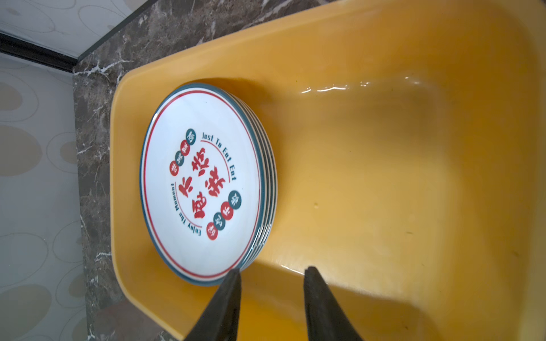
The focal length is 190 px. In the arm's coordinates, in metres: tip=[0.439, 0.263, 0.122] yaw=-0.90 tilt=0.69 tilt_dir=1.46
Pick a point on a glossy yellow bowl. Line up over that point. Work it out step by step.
Glossy yellow bowl: at (395, 95)
Where the gripper would land: (324, 224)
Error right in the picture: about 0.056 m
Error up in the picture: about 0.105 m
Picture right, in the arm's axes = (cos(yaw), sin(yaw)) = (cos(-0.90), sin(-0.90)) = (0.622, -0.783)
Picture up, in the arm's axes = (-sin(yaw), cos(yaw)) = (0.783, 0.622)
Move = error right * picture right + error up * picture up = 0.056 * (0.622, -0.783) + 0.105 * (0.783, 0.622) = (0.117, 0.021) m
Goal = tip + move = (0.439, 0.263) + (0.117, 0.021) = (0.556, 0.284) m
Distance to move = sqrt(0.117^2 + 0.021^2) = 0.119 m
Lined up before the move (within 0.02 m)? 0.119 >= 0.02, so no
